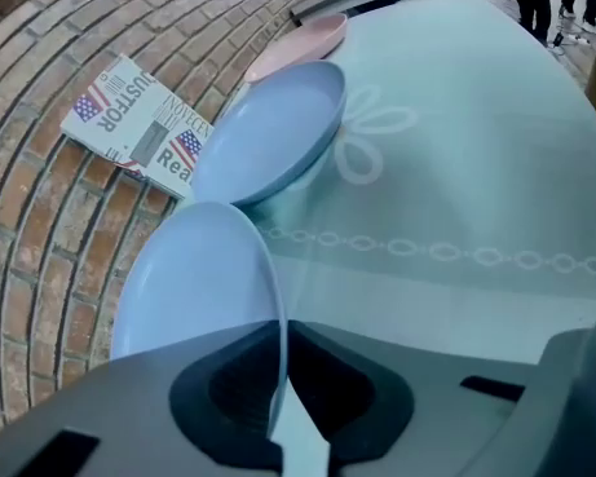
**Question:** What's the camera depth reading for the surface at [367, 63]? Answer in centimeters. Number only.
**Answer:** 22.8

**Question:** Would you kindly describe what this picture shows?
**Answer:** A gripper holds a blue plate over a table with a pale patterned cover, with another blue plate, a pink one and a newspaper-print item near a brick-patterned surface.

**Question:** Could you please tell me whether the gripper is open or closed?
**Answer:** Closed on a plate's rim

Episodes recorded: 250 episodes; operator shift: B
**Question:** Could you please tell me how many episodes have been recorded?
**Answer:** 250 episodes

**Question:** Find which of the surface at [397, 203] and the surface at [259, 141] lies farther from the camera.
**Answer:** surface at [259, 141]

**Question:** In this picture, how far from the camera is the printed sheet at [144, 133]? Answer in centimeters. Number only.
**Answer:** 28.4

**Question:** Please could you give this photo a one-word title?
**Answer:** Plates

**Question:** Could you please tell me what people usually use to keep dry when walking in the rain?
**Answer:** An umbrella or raincoat

